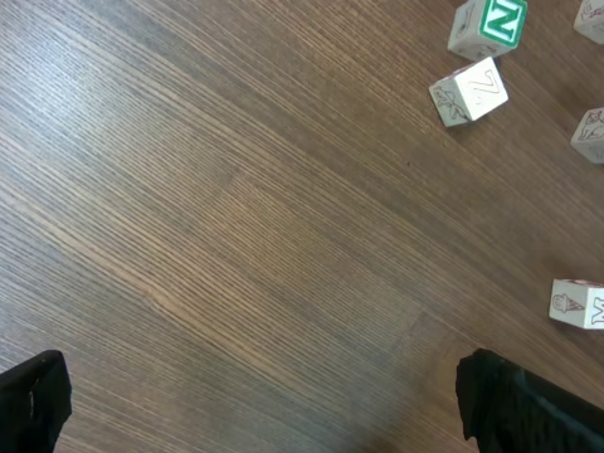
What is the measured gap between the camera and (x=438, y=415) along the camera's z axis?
309mm

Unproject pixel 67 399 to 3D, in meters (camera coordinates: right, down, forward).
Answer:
(-0.055, 0.041, 0.091)

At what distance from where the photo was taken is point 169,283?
246mm

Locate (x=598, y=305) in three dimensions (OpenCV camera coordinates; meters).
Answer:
(0.207, 0.055, 0.302)

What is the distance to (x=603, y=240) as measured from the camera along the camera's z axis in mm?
338

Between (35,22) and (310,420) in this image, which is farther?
(310,420)

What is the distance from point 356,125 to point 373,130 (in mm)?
12

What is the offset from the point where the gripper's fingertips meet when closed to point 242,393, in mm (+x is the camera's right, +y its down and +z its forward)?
(-31, 75, 170)

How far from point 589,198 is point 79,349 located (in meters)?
0.38

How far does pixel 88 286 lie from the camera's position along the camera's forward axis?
233mm

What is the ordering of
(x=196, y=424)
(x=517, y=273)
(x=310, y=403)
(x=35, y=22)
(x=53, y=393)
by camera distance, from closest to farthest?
(x=53, y=393) → (x=35, y=22) → (x=196, y=424) → (x=310, y=403) → (x=517, y=273)

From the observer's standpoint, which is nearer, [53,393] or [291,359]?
[53,393]

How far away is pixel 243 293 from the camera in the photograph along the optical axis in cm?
26.0

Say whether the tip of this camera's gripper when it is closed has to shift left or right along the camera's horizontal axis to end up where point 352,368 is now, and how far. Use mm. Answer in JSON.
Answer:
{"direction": "right", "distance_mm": 43}

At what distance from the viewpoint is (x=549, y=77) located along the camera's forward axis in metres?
0.31

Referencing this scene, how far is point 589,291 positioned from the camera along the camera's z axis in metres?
0.30

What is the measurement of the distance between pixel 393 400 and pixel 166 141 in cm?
23.6

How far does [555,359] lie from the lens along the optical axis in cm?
33.5

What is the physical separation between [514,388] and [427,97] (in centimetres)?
24.0

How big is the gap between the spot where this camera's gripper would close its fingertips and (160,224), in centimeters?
17.0

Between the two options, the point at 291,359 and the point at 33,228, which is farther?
the point at 291,359

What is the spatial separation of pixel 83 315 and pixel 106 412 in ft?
0.21

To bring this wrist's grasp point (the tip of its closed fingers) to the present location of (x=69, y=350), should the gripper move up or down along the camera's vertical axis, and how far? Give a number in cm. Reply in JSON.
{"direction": "down", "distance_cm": 4.0}

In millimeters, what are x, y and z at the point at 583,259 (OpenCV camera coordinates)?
(218, 26, 334)

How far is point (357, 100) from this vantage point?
0.27m

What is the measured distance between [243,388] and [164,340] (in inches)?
2.41

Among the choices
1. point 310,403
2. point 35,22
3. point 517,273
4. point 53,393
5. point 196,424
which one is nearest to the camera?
point 53,393
